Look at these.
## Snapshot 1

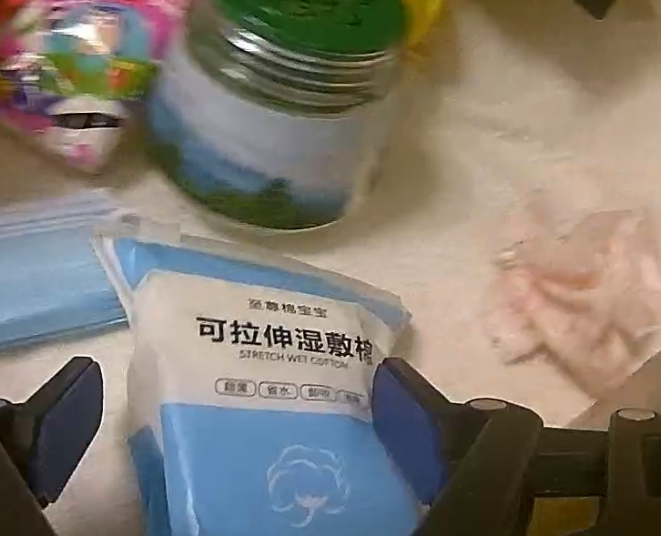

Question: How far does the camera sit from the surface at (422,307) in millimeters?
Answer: 235 millimeters

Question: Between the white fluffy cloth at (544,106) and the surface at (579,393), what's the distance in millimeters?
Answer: 135 millimeters

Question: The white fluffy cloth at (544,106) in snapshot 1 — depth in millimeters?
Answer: 298 millimeters

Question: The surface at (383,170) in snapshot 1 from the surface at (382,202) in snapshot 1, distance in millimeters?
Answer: 17 millimeters

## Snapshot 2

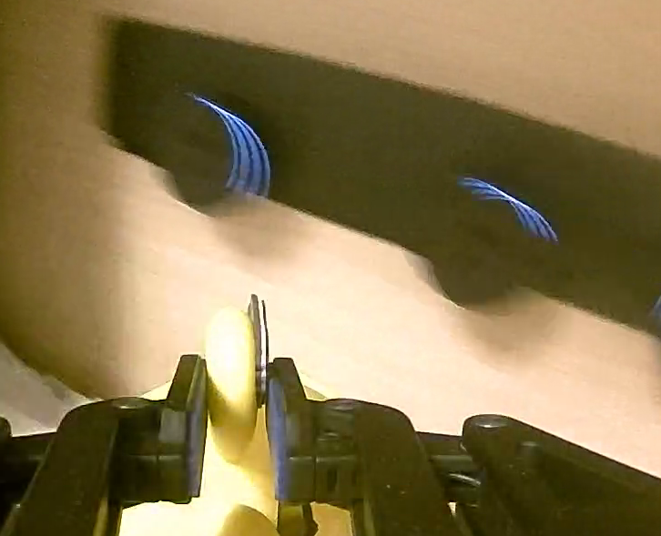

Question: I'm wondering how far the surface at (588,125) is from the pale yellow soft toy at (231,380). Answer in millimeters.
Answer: 238 millimeters

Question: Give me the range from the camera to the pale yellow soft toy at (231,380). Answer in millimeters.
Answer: 121 millimeters

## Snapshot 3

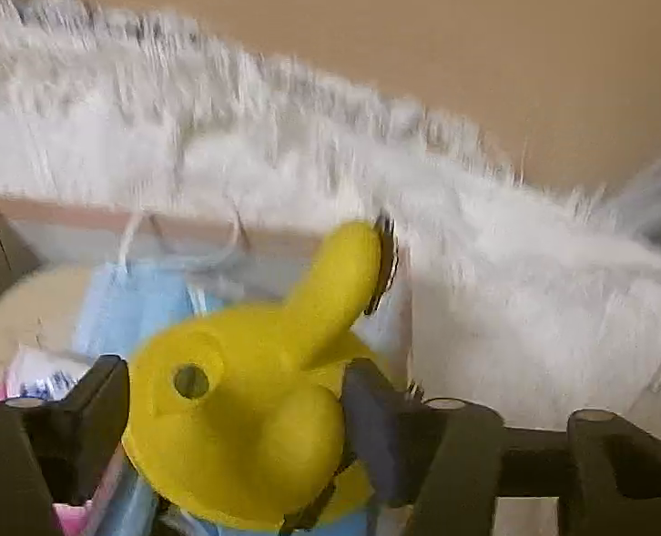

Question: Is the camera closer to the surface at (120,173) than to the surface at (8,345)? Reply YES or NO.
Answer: NO

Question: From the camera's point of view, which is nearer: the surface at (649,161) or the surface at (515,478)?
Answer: The surface at (515,478)

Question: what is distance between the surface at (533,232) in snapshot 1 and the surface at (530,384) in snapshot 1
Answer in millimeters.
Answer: 68 millimeters

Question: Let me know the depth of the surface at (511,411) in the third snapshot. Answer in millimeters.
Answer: 297 millimeters

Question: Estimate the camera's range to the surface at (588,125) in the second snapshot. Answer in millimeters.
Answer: 297 millimeters

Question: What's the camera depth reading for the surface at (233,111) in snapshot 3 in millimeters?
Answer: 316 millimeters

